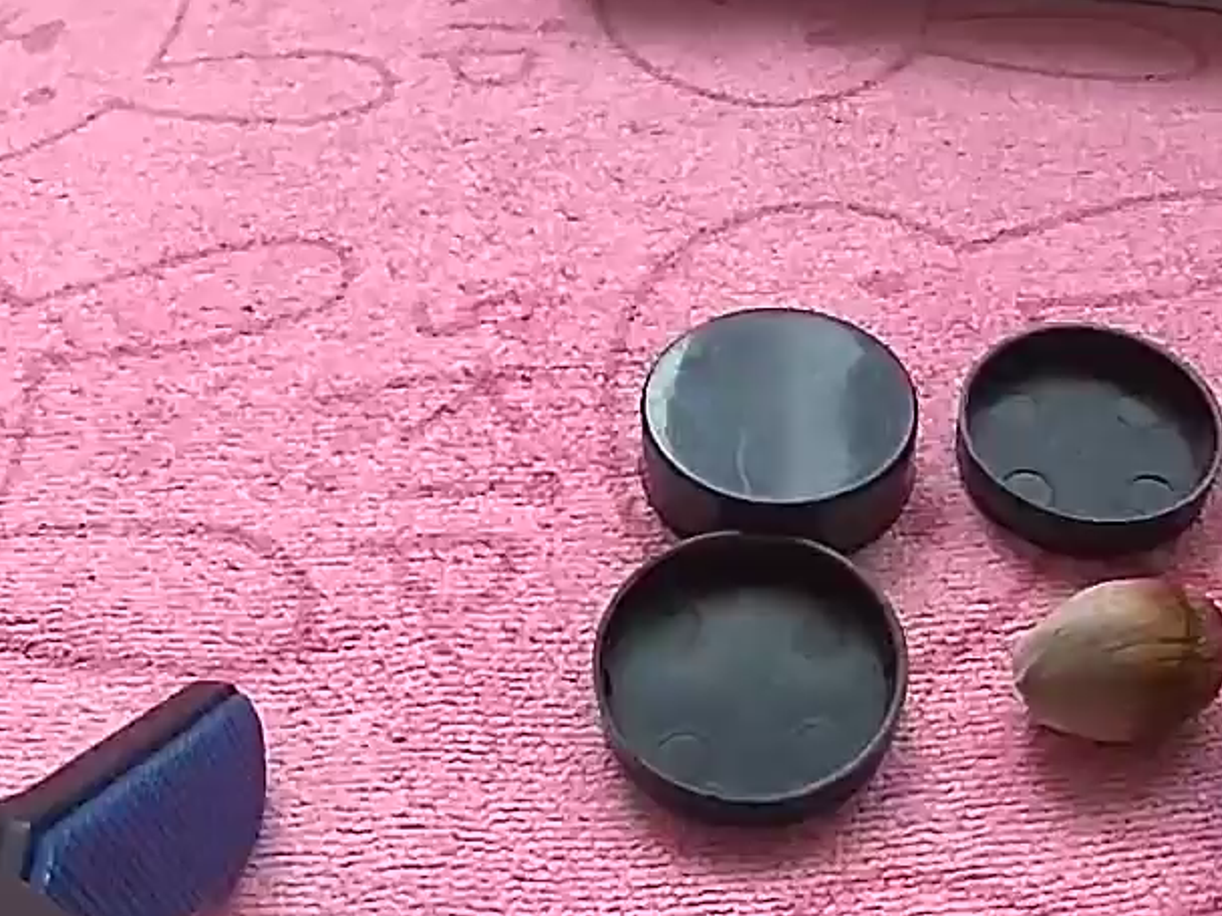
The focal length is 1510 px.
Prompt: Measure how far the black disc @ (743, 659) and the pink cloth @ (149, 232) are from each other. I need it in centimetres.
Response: 12.1

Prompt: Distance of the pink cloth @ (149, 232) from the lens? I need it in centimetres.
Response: 22.0

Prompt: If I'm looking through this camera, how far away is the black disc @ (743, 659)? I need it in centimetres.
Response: 16.2

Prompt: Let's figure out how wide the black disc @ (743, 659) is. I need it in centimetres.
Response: 3.3

